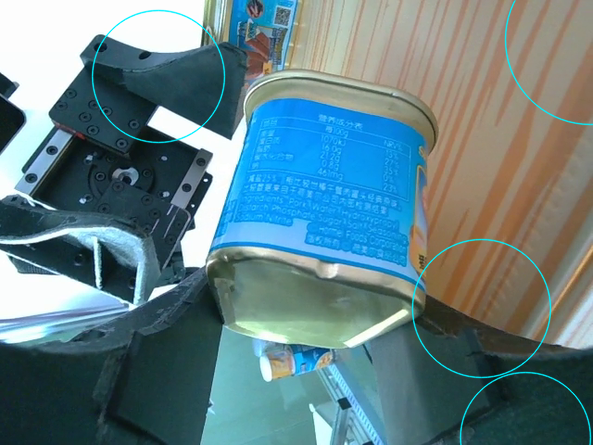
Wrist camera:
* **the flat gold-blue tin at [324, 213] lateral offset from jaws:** 0.8 centimeters right
